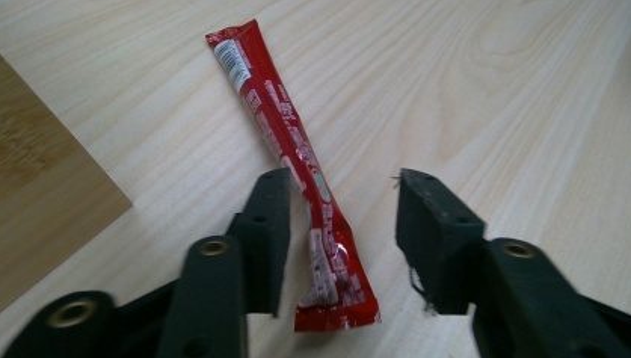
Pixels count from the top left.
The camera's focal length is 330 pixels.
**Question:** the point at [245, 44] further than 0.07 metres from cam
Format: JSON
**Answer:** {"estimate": true}

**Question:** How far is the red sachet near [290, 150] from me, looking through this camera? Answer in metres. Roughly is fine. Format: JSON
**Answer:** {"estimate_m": 0.12}

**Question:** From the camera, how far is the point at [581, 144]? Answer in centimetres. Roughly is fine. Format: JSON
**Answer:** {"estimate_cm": 17}

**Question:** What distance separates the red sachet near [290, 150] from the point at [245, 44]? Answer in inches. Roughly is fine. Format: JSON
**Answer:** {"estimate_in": 3}

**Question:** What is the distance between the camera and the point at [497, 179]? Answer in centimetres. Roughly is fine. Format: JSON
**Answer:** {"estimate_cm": 15}

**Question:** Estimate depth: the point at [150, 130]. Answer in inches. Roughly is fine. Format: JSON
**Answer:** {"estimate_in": 6}

